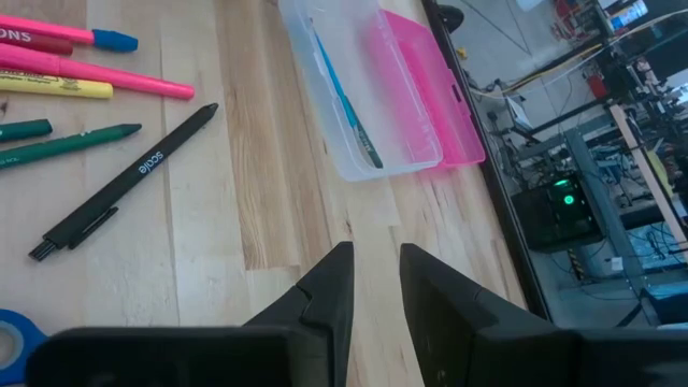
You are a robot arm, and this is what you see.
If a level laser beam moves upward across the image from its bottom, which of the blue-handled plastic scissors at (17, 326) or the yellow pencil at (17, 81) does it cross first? The blue-handled plastic scissors.
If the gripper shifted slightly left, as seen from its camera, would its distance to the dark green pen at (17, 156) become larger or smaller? Smaller.
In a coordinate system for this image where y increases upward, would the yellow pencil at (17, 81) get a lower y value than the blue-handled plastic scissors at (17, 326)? No.
